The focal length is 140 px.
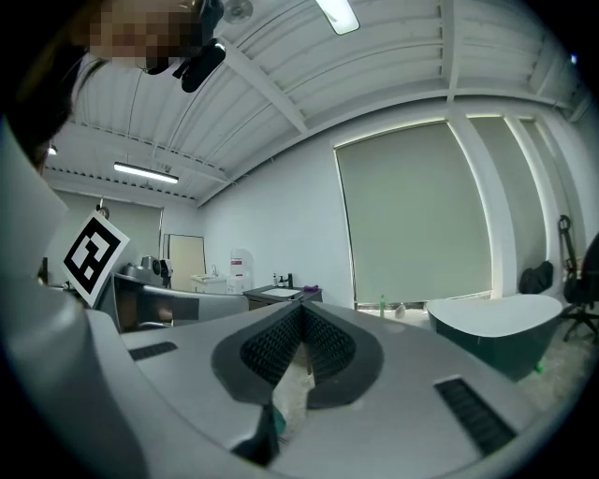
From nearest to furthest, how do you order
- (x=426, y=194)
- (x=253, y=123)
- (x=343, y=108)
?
(x=426, y=194) → (x=343, y=108) → (x=253, y=123)

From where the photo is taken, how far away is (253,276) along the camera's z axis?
222.8 cm

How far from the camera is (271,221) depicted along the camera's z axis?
6.882ft

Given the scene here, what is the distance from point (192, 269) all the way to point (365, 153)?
14.569 feet

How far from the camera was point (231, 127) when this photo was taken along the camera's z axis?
1.632m

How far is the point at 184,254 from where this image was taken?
120.70 inches

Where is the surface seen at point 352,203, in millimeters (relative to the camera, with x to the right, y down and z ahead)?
(615, -375, 1627)

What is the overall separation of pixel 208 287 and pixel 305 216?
2.222 meters

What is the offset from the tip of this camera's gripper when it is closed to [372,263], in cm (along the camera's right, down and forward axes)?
(78.8, 26.5, 134.6)

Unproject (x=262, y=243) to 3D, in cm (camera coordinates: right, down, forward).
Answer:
(-60.5, 14.3, 216.6)

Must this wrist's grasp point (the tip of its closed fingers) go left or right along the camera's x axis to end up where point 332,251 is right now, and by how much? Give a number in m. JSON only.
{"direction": "right", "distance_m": 0.359}

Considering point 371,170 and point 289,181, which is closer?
point 371,170

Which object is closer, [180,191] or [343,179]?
[343,179]

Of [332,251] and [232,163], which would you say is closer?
[332,251]

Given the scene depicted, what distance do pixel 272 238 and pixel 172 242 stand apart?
2.991 metres

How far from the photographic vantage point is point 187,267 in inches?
120.21

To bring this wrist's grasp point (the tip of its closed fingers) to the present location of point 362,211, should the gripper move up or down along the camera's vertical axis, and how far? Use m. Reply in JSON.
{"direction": "up", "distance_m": 0.316}

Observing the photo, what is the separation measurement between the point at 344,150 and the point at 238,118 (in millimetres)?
1515

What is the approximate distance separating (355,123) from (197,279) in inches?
151.03

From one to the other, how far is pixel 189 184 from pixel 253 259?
104.35 inches

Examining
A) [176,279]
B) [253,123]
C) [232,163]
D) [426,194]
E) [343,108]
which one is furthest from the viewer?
[176,279]

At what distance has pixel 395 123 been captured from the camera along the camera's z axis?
50.22 inches

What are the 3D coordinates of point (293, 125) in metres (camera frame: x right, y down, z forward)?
(-0.113, -1.575, 1.754)

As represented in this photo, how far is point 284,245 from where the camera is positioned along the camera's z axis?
192.8 centimetres

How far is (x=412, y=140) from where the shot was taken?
1248mm

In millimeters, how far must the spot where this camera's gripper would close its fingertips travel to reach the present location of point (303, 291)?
1526

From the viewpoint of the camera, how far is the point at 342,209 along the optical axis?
155.8 cm
